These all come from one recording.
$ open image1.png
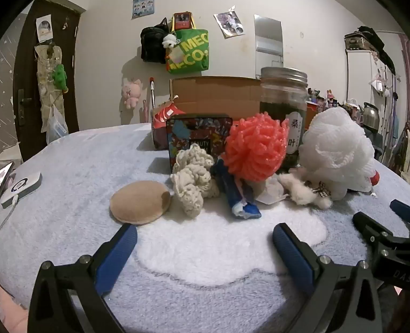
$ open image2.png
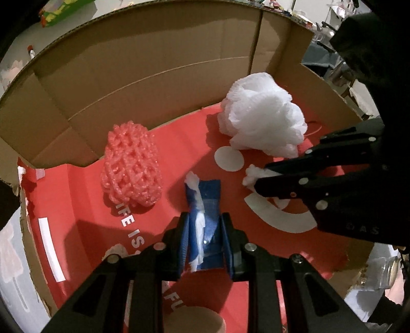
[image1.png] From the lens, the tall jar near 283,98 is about 14.7 centimetres away.
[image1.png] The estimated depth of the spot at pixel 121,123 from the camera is 137.2 centimetres.
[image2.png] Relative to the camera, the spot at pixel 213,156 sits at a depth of 15.9 centimetres.
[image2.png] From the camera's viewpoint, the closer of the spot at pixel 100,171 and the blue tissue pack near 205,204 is the blue tissue pack near 205,204.
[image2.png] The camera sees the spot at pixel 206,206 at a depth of 11.7 centimetres.
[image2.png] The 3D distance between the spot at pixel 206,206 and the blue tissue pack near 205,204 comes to 0.2 centimetres.
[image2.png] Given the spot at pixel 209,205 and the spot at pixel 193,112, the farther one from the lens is the spot at pixel 193,112.
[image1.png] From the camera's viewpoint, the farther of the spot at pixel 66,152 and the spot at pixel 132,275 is the spot at pixel 66,152.
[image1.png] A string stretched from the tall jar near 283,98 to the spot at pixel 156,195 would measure 15.5 centimetres.
